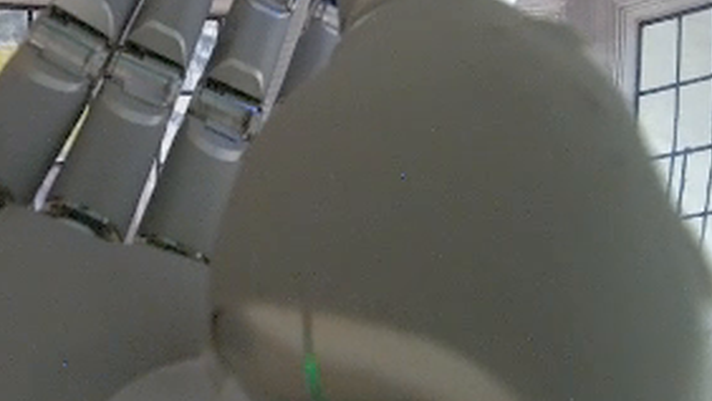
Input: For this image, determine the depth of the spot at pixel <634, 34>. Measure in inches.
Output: about 26.9in
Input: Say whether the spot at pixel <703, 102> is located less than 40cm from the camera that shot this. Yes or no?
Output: no
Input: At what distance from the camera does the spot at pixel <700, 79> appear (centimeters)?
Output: about 72.6cm
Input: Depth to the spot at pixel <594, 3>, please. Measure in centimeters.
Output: about 65.6cm
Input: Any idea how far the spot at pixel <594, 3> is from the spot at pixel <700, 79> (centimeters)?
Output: about 15.3cm
